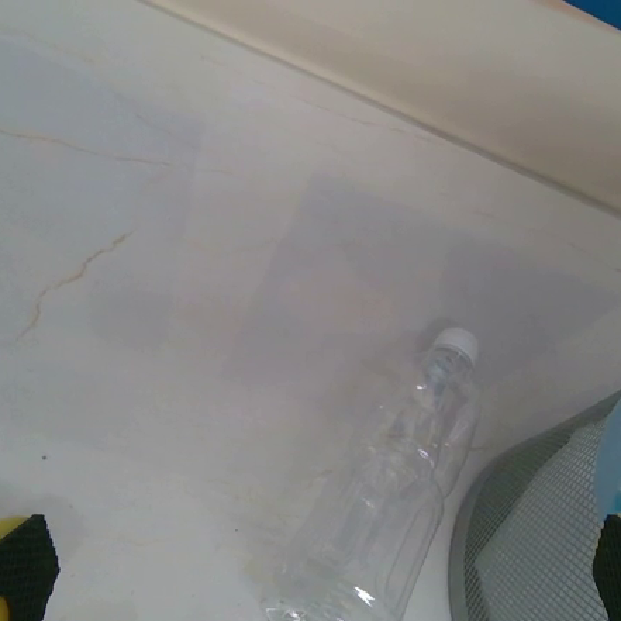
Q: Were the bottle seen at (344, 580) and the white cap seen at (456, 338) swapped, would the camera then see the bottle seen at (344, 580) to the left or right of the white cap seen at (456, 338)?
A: Right.
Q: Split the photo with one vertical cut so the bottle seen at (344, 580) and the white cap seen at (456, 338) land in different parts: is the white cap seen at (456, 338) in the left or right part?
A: Right.
